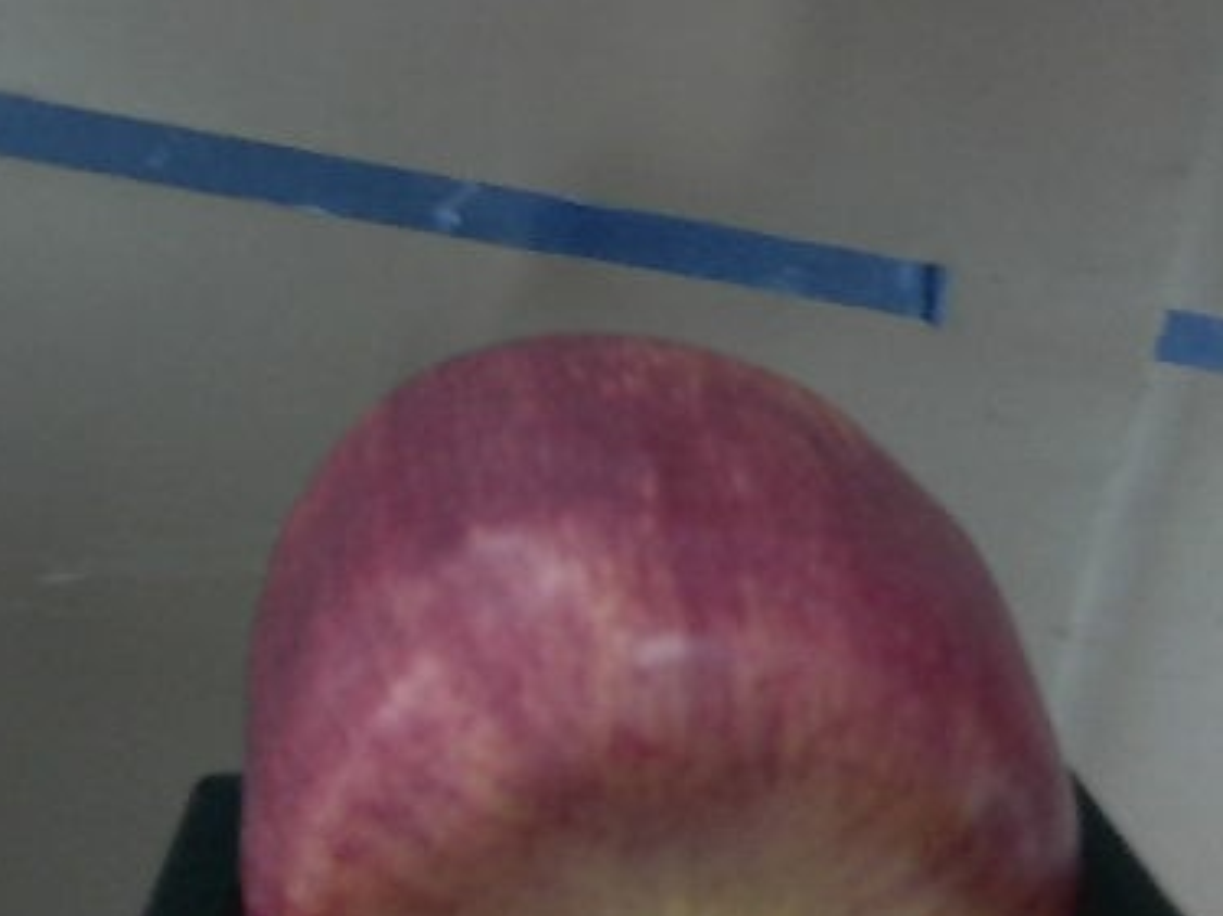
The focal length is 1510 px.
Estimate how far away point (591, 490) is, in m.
0.134
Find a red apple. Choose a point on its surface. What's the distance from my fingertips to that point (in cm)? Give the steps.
Where the fingertips would meet: at (628, 831), depth ≈ 16.0 cm
Red apple: at (657, 757), depth ≈ 12.2 cm
Forward = object depth - fingertip depth = 12.2 - 16.0 = -3.8 cm
Right of the fingertips ≈ -0.1 cm
Down from the fingertips ≈ -2.0 cm
Straight-line distance = √(forward² + right² + down²) = √((-3.8)² + (-0.1)² + (-2.0)²) = 4.3 cm
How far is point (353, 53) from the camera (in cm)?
25.2
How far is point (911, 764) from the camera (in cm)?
12.4
